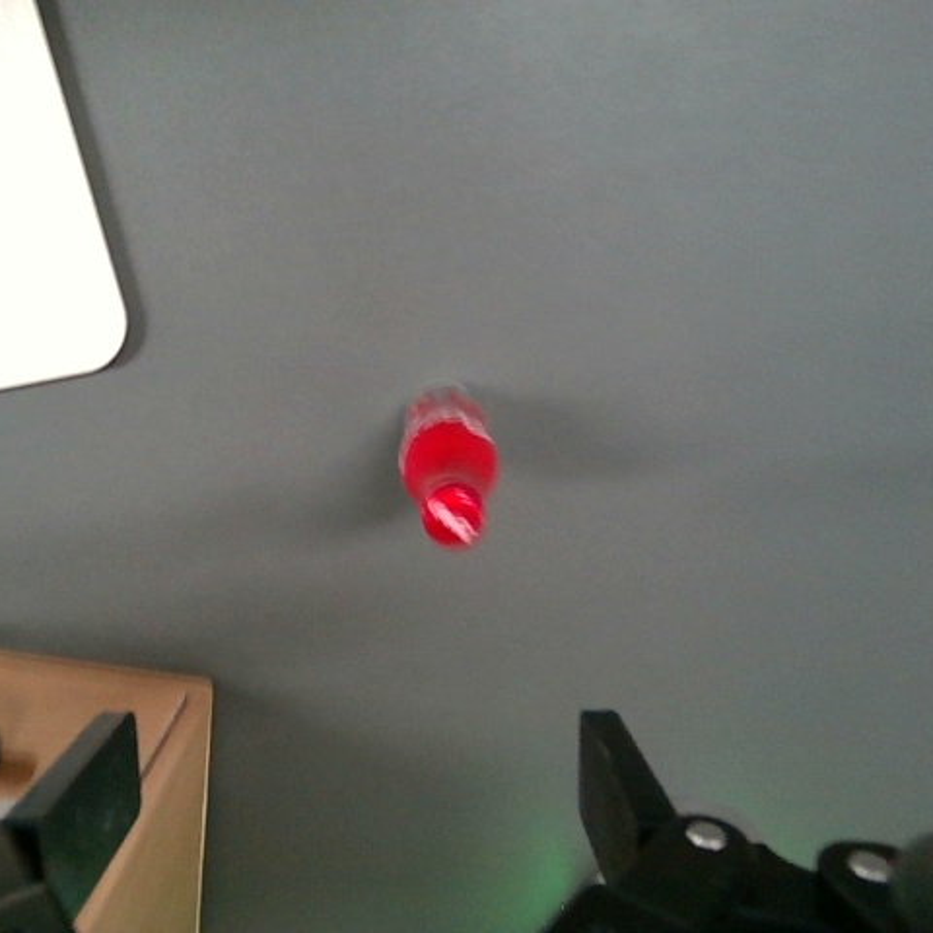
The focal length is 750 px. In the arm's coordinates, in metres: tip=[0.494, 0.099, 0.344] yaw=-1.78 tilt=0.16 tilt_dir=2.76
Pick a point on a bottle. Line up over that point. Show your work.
Bottle: at (448, 461)
Spot straight below the gripper: (398, 400)
Gap right in the picture ~ 0.027 m
Gap up in the picture ~ -0.003 m
Picture right, in the arm's axes = (cos(yaw), sin(yaw)) = (cos(-1.78), sin(-1.78)) = (-0.208, -0.978)
Picture up, in the arm's axes = (-sin(yaw), cos(yaw)) = (0.978, -0.208)
Move = gap right * picture right + gap up * picture up = 0.027 * (-0.208, -0.978) + (-0.003) * (0.978, -0.208) = (-0.009, -0.026) m
New position = tip + move = (0.494, 0.099) + (-0.009, -0.026) = (0.485, 0.073) m
Distance to move = sqrt((-0.009)**2 + (-0.026)**2) = 0.028 m
Already lined up (within 0.02 m)? 0.028 >= 0.02, so no
